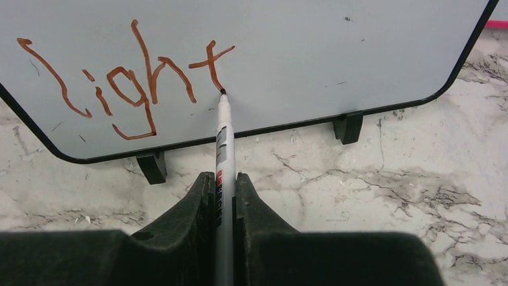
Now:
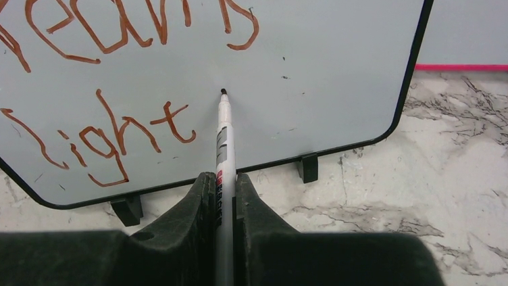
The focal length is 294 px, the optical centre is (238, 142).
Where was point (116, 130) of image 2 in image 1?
[149, 73]
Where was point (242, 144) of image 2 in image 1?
[285, 97]
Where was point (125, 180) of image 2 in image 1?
[153, 133]
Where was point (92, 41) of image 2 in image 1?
out of view
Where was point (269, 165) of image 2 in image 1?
[305, 124]
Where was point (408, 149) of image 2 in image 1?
[451, 113]
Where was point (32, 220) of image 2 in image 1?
[45, 176]
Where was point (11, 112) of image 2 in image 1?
[29, 44]
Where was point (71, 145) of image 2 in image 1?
[97, 89]
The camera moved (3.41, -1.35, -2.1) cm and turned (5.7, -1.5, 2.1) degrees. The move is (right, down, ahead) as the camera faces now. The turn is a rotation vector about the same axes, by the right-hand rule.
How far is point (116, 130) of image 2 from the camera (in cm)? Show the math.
Match in image 1: (149, 73)
Lens distortion: small
Without the rotation = (149, 73) rotated by (-5.7, 1.5, -2.1) degrees = (157, 107)
Shift in x = 157 - 116 = 41 px
Pixels from centre = 157 - 238 = -81 px
Depth = (focal length · move right - pixels from centre · move ahead) / shift = (294 · 3.41 - (-81) · (-2.1)) / 41 = (1002.54 - 170.1) / 41 = 832.44 / 41 = 20.3 cm
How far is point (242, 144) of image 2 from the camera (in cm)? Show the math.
Match in image 1: (285, 97)
Lens distortion: small
Without the rotation = (285, 97) rotated by (-5.7, 1.5, -2.1) degrees = (291, 125)
Shift in x = 291 - 242 = 49 px
Pixels from centre = 291 - 238 = 53 px
Depth = (focal length · move right - pixels from centre · move ahead) / shift = (294 · 3.41 - 53 · (-2.1)) / 49 = (1002.54 - (-111.3)) / 49 = 1113.84 / 49 = 22.7 cm
